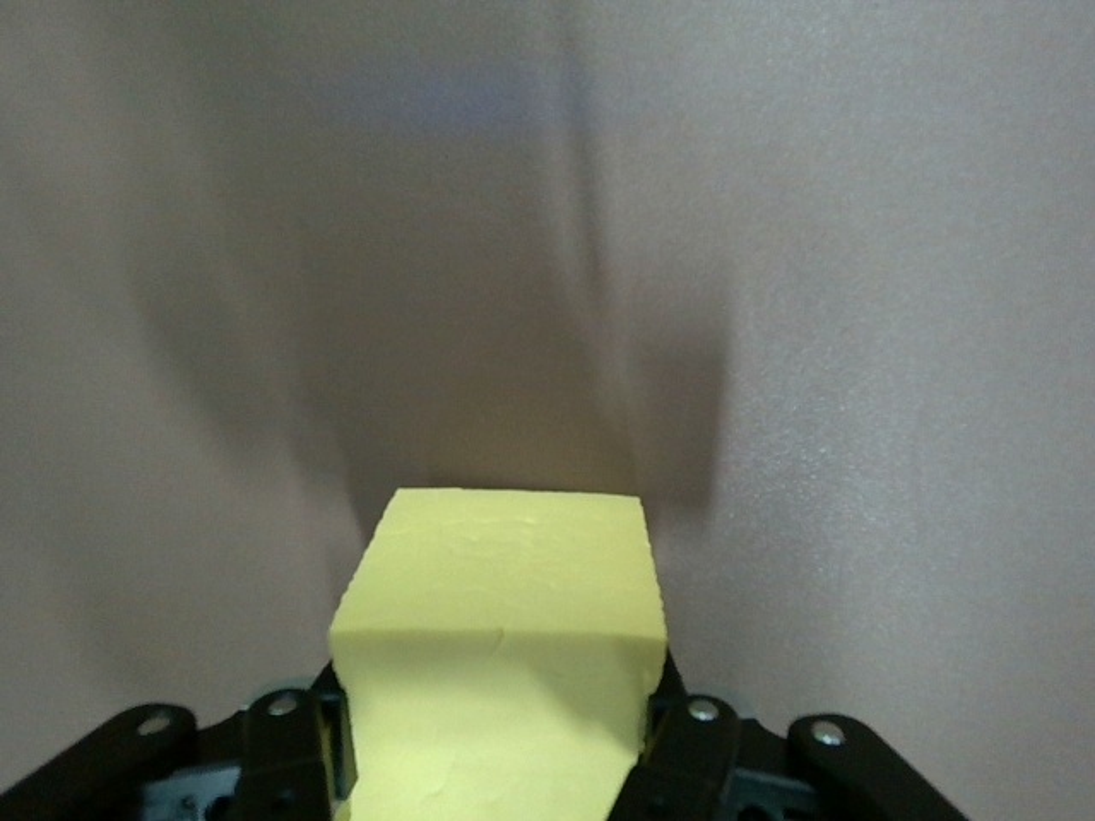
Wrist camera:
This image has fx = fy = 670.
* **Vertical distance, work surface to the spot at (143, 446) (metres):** 0.000
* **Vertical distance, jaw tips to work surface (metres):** 0.020
